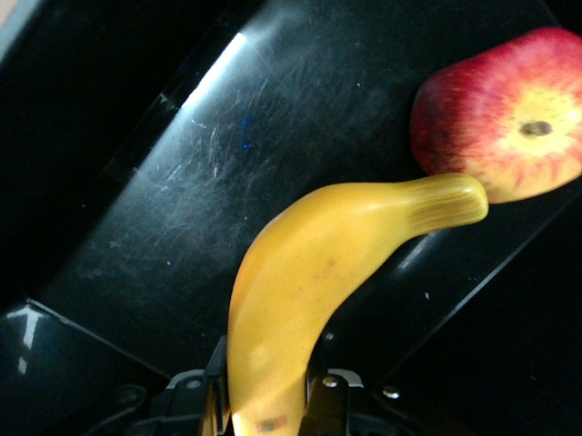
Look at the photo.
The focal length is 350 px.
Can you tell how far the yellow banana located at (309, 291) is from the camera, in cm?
It's 11.3 centimetres away.

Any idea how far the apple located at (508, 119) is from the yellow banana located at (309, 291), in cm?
Just about 9.6 centimetres.

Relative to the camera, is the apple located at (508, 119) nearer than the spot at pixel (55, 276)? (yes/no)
Yes.

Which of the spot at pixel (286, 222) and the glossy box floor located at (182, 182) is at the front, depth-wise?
That would be the spot at pixel (286, 222).

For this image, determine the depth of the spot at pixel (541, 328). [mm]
The spot at pixel (541, 328) sits about 183 millimetres away.

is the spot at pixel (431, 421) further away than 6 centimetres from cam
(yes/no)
Yes.

